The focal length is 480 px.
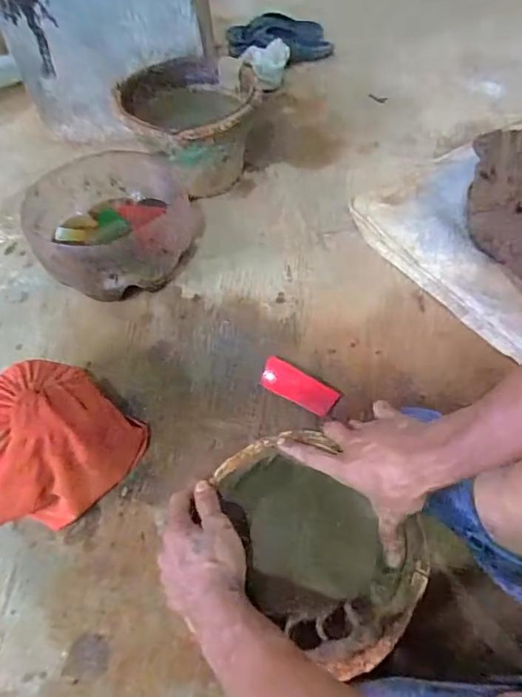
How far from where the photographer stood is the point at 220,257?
79.0 cm

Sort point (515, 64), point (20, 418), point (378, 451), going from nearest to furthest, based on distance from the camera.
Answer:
point (378, 451)
point (20, 418)
point (515, 64)

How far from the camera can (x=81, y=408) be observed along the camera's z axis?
0.547 metres

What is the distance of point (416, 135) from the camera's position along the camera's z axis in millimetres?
984

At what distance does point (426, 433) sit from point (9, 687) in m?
0.460

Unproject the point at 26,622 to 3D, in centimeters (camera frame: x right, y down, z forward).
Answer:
(-24.1, 28.2, 49.4)

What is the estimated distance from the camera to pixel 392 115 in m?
1.048

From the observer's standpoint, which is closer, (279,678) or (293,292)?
(279,678)

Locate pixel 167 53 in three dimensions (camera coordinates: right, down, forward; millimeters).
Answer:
(-181, -571, 929)

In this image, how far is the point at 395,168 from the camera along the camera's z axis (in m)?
0.908

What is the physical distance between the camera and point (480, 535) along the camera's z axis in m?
0.469

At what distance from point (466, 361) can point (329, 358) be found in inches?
7.36

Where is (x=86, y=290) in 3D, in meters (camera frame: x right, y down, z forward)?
(-0.260, -0.086, 0.713)

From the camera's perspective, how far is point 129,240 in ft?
2.182

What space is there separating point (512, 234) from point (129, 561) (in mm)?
682

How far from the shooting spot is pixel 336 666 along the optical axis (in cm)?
42.1

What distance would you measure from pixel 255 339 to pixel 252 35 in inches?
37.73

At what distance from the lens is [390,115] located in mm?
1051

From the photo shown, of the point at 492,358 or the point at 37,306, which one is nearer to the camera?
the point at 492,358

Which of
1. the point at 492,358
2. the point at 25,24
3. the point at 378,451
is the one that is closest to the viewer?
the point at 378,451

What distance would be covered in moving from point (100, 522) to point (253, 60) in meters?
1.026

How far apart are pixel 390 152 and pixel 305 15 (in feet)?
5.570

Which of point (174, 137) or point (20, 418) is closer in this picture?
point (20, 418)
